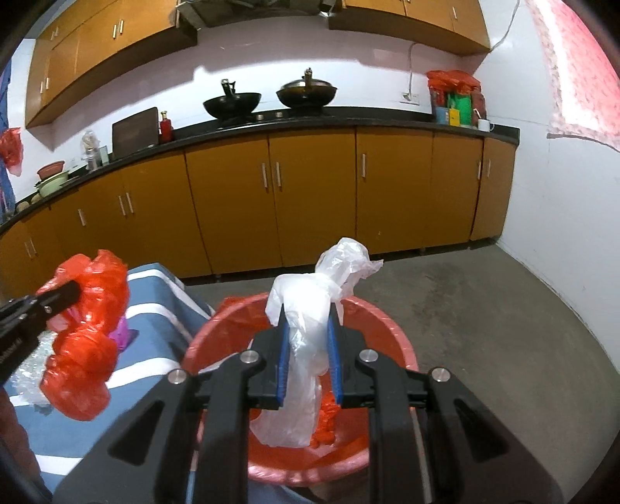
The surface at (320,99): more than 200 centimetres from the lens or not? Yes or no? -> No
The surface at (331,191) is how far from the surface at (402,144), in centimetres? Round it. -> Approx. 41 centimetres
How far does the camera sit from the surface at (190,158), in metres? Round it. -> Approx. 0.89 metres
